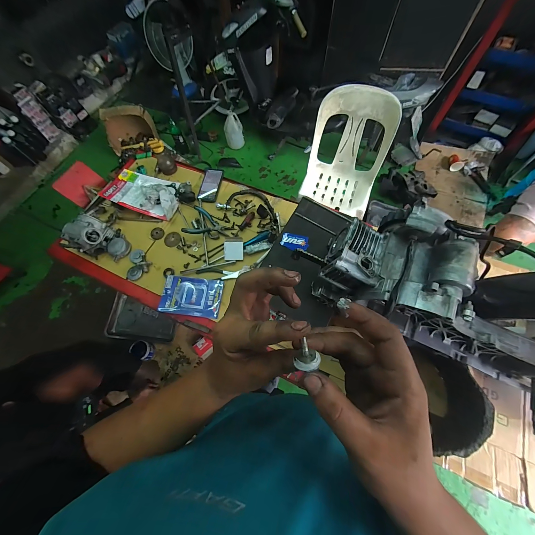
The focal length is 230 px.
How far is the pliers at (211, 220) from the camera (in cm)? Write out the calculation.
Edge pixels: (193, 207), (233, 228)
Actual span across the line of sight ≈ 16.7 cm
Span in pixels = sqrt((233 - 193)^2 + (228 - 207)^2) = 45 px
Depth = focal length * actual span / span in pixels = 230 * 16.7 / 45 = 85.4 cm
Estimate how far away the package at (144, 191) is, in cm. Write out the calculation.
Edge pixels: (103, 188), (177, 208)
Actual span across the line of sight ≈ 31.1 cm
Span in pixels = sqrt((177 - 103)^2 + (208 - 188)^2) = 77 px
Depth = focal length * actual span / span in pixels = 230 * 31.1 / 77 = 92.9 cm
